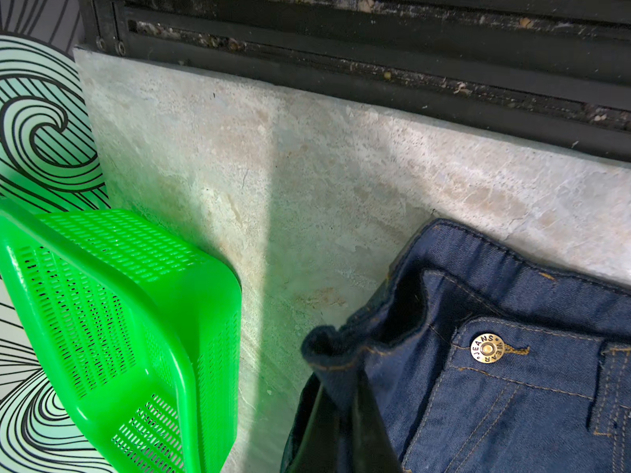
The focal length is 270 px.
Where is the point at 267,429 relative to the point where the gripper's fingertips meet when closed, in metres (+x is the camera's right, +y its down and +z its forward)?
(-0.073, 0.195, 0.277)

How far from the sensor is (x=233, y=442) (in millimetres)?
401

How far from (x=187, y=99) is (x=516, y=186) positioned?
0.829ft

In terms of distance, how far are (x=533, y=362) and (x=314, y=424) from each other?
15.5 centimetres

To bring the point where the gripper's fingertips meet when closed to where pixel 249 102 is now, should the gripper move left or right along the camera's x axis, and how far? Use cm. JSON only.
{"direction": "left", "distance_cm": 5.8}

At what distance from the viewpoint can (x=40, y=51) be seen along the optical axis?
0.28 meters

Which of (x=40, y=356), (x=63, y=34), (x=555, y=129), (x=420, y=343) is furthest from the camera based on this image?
(x=40, y=356)

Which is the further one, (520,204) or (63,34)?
(63,34)

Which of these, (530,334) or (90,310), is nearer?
(530,334)

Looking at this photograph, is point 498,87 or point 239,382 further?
point 239,382

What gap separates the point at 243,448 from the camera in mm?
429

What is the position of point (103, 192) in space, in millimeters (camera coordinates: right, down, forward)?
(-265, -52, 366)

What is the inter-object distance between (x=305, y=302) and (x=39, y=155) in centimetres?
31.4

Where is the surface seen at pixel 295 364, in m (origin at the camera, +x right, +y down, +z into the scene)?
(-0.019, 0.129, 0.291)

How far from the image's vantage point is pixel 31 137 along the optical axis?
0.30 m

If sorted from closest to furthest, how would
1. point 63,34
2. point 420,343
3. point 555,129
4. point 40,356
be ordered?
point 555,129 < point 420,343 < point 63,34 < point 40,356

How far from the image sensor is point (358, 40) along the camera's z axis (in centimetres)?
17.5

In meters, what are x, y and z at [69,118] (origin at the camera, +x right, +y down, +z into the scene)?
(-0.263, -0.119, 0.318)

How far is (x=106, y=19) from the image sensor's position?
0.912ft

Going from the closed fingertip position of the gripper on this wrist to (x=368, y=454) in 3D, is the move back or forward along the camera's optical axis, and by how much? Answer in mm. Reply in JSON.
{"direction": "back", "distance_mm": 35}

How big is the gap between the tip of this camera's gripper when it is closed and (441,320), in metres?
0.10

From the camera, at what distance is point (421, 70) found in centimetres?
15.8

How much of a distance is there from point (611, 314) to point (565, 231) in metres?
0.05

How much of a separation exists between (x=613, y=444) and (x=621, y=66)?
7.97 inches

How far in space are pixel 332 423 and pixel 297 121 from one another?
6.73 inches

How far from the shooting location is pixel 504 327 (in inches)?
5.89

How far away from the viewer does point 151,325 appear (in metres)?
0.19
